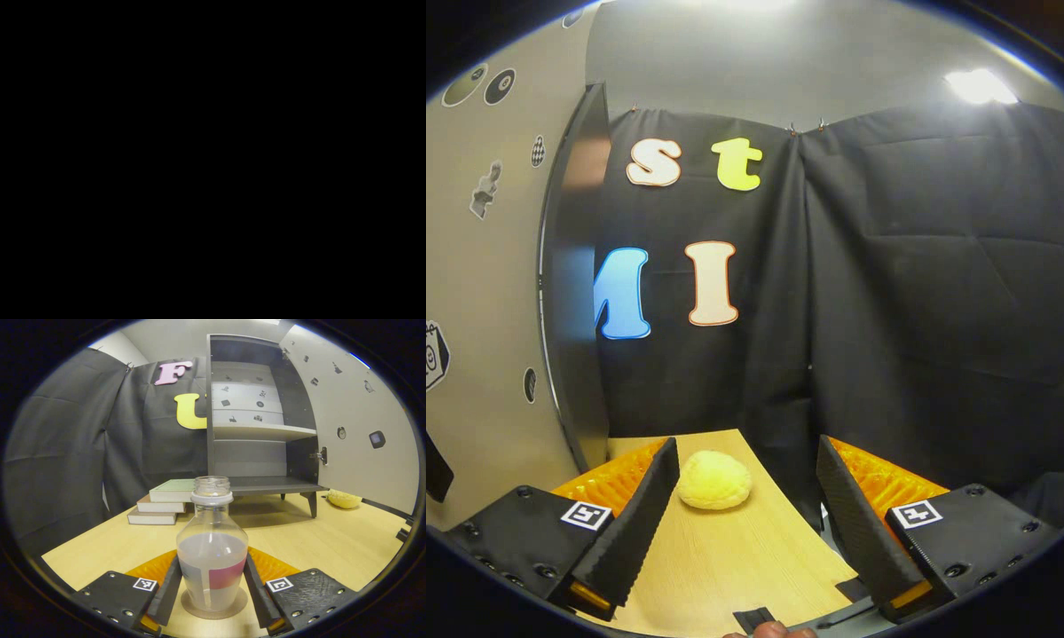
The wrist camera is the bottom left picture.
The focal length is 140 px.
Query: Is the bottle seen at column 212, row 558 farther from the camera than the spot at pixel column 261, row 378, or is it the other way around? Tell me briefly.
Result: The farther one is the spot at pixel column 261, row 378.
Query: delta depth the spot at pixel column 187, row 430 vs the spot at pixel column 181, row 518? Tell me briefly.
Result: Depth difference is 12.8 inches.
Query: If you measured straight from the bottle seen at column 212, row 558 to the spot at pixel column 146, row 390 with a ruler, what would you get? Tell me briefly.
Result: It comes to 48.2 inches.
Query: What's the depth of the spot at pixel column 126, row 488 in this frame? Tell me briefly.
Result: It's 32.4 inches away.
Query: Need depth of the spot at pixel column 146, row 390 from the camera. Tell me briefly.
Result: Approximately 31.6 inches.
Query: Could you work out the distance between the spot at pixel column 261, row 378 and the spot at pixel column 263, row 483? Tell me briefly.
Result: Estimated: 28.8 inches.
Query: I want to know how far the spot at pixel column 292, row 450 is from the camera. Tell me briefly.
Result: Close to 23.1 inches.
